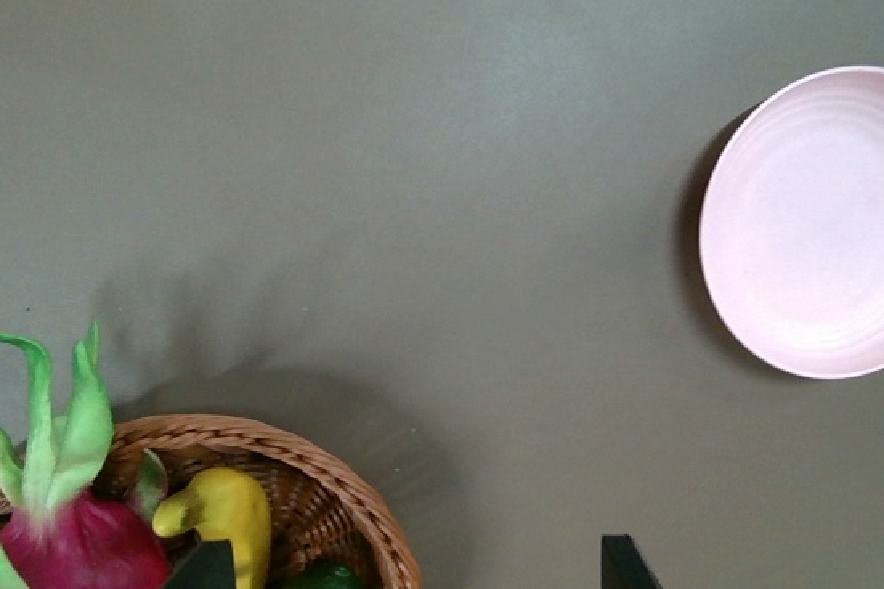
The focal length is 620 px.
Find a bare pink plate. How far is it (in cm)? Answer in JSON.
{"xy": [835, 231], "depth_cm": 41.2}
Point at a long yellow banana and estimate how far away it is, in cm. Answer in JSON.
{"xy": [222, 504], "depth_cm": 32.0}
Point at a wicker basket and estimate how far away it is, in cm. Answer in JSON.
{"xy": [329, 515], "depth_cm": 39.9}
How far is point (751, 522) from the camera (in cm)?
44.5
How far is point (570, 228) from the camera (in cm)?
39.9
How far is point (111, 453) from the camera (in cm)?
32.7
